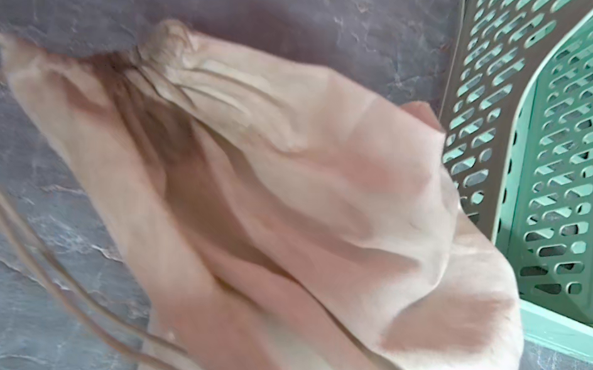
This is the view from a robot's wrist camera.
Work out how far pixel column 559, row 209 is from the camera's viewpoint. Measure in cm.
about 25.3 cm
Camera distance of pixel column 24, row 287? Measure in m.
about 0.223 m
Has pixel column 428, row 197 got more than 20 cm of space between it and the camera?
no
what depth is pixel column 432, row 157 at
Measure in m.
about 0.140 m
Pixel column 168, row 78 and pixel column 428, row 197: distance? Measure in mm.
about 90 mm
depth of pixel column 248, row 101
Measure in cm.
about 14.7 cm
